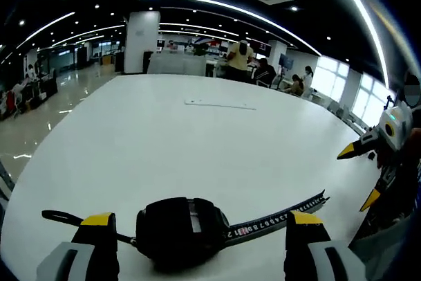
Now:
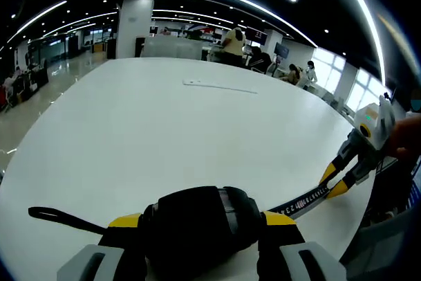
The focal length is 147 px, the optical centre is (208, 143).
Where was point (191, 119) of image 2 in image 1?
[189, 139]
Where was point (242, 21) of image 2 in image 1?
[246, 33]
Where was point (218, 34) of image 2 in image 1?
[224, 47]
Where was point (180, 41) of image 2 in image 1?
[185, 56]
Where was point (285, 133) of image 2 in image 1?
[281, 148]
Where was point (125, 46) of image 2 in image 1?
[133, 59]
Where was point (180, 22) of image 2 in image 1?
[187, 35]
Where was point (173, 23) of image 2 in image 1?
[179, 36]
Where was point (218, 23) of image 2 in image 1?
[224, 35]
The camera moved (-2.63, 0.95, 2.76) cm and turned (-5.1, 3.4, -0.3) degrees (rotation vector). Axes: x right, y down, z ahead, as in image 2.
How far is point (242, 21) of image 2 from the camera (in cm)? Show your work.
In image 1: (246, 33)
Lens distortion: too large to triangulate
Estimated depth ≈ 490.2 cm
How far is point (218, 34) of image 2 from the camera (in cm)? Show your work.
In image 1: (224, 47)
Lens distortion: too large to triangulate
Estimated depth ≈ 511.3 cm
